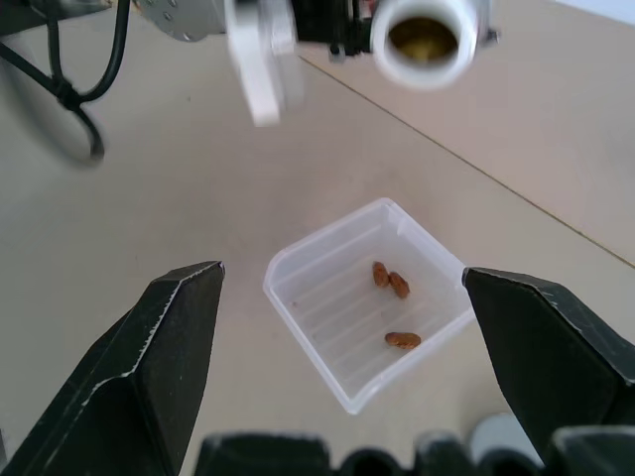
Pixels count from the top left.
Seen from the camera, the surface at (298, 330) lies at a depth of 25.1cm.
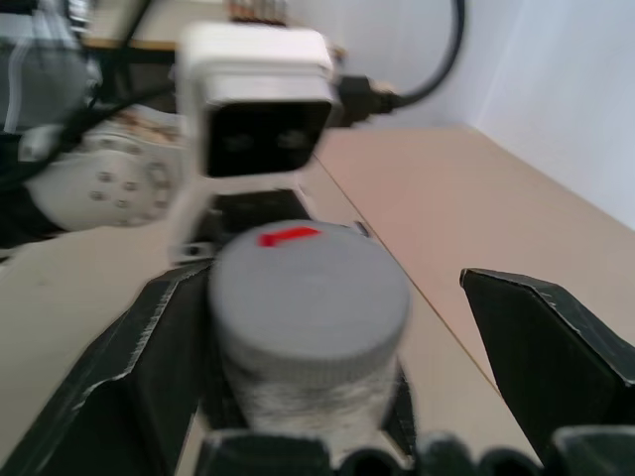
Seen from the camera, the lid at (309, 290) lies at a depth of 8.7cm.
